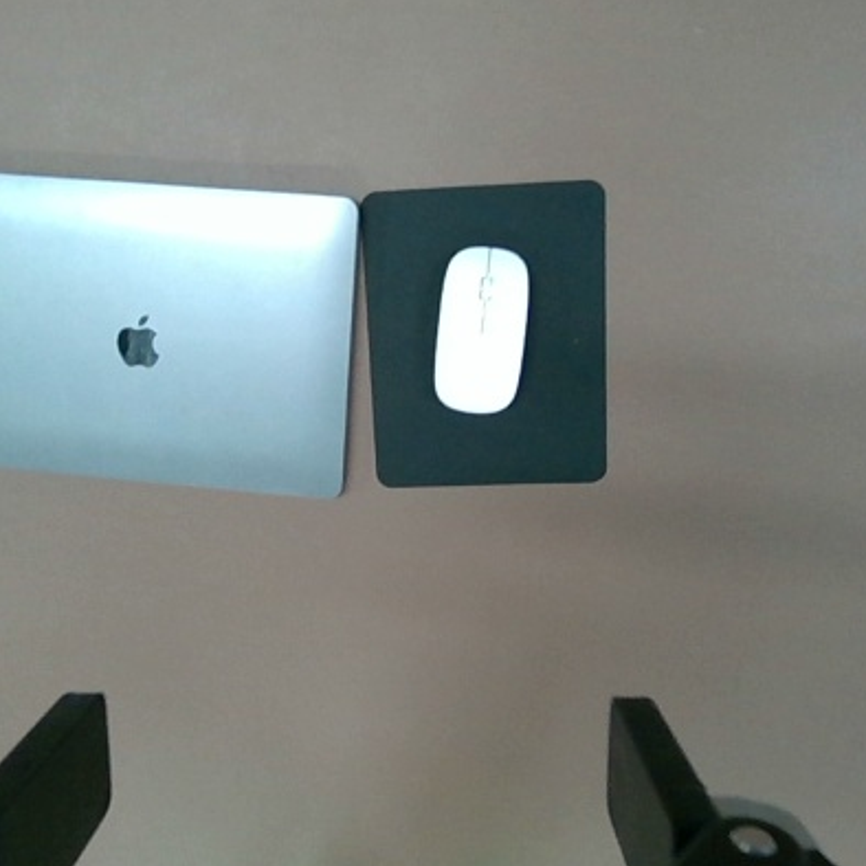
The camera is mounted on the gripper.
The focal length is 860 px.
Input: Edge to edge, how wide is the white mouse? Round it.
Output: 0.06 m
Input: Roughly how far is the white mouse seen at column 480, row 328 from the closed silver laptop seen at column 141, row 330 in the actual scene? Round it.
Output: 0.24 m
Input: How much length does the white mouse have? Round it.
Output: 0.11 m
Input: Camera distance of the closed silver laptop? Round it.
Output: 0.60 m
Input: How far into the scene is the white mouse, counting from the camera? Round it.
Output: 0.57 m
